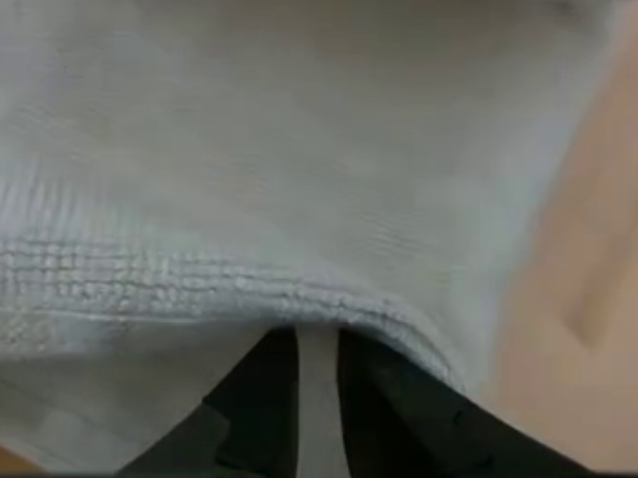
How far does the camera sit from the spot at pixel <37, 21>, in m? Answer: Approximately 0.131m.
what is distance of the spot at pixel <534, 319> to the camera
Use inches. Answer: Approximately 6.9in.
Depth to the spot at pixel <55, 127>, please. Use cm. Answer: Approximately 12.8cm.
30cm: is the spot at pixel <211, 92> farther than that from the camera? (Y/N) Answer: N.
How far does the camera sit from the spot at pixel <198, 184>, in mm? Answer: Approximately 135mm.
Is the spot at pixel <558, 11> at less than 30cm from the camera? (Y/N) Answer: Y.
